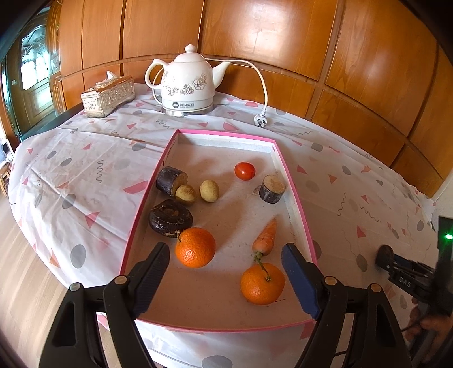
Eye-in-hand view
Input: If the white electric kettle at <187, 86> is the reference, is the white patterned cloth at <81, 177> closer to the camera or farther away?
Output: closer
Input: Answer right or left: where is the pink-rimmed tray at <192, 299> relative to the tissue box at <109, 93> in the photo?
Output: right
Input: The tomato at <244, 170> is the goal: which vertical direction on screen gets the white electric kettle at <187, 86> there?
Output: down
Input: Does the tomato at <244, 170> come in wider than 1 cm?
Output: Yes.
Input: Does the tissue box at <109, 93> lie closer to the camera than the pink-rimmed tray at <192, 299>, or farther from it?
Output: farther
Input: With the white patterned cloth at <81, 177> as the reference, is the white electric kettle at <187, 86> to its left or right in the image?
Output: right
